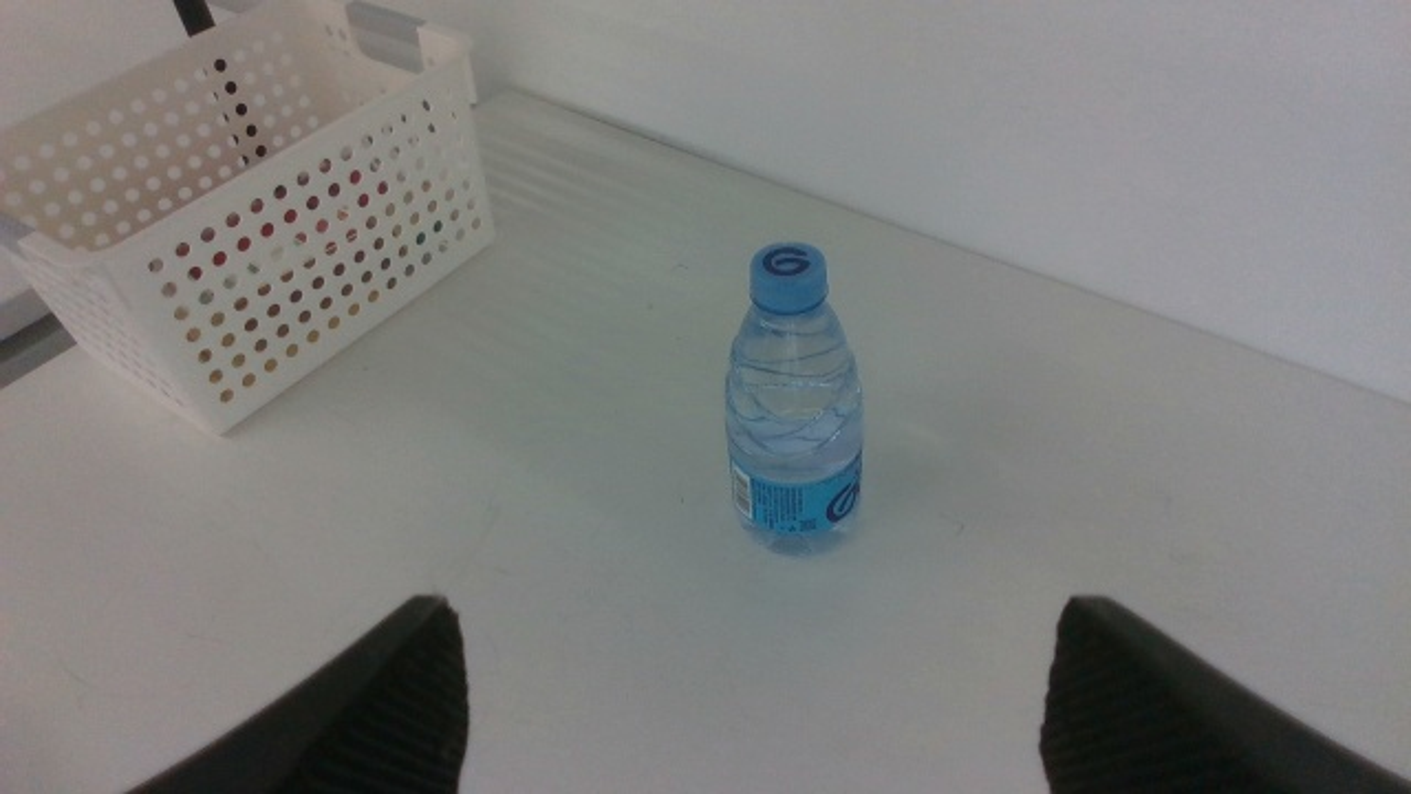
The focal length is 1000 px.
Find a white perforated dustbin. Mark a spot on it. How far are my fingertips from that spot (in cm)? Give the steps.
Where the fingertips would meet: pixel (761, 661), depth ≈ 11.9 cm
White perforated dustbin: pixel (250, 248), depth ≈ 54.1 cm
Forward = object depth - fingertip depth = 54.1 - 11.9 = 42.2 cm
Right of the fingertips ≈ -25.2 cm
Down from the fingertips ≈ -11.1 cm
Straight-line distance = sqrt(forward^2 + right^2 + down^2) = sqrt(42.2^2 + (-25.2)^2 + (-11.1)^2) = 50.4 cm
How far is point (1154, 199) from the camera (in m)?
0.574
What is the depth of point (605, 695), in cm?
45.8
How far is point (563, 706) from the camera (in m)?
0.456
